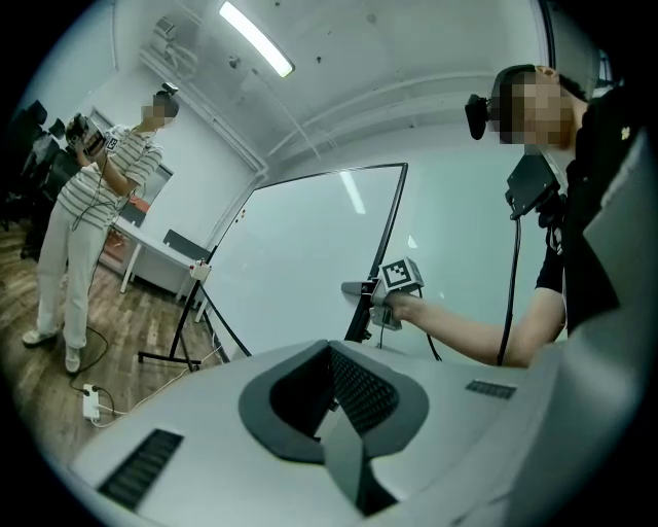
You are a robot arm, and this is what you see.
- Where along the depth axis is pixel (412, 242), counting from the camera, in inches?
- Roughly 28 in from the viewpoint.
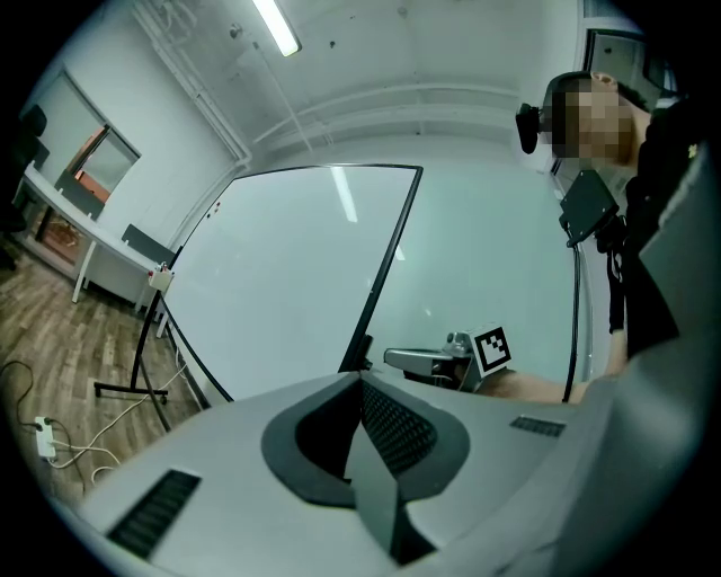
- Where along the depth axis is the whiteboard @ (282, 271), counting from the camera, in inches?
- Roughly 18 in from the viewpoint.
